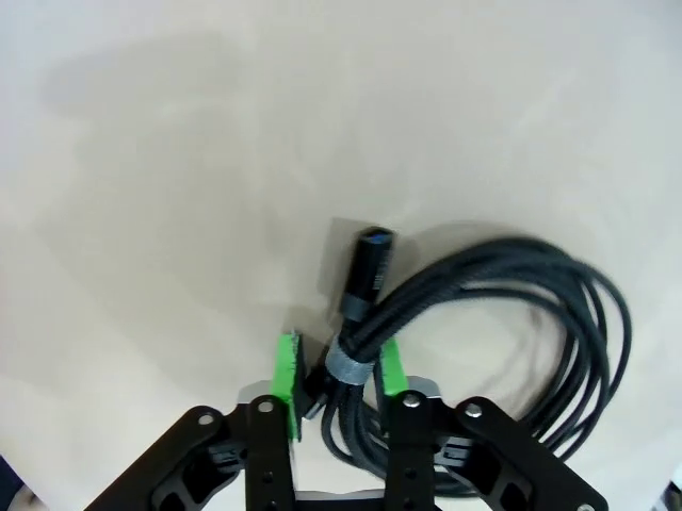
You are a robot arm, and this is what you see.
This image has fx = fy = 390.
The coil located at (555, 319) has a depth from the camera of 15 cm.
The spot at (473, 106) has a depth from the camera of 12 cm.
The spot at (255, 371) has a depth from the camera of 16 cm.
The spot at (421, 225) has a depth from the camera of 14 cm.
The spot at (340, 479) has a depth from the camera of 19 cm.
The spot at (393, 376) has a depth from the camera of 12 cm.
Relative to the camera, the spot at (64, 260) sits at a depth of 13 cm.
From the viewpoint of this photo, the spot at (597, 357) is 15 cm away.
